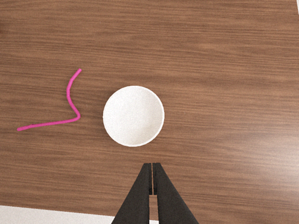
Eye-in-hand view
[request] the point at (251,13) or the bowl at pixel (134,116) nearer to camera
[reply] the bowl at pixel (134,116)
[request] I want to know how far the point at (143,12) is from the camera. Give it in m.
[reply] approx. 0.288 meters
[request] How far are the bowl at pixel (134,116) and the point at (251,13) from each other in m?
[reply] approx. 0.364 meters
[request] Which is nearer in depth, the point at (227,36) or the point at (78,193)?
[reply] the point at (78,193)
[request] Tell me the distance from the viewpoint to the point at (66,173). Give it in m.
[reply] approx. 0.231 meters
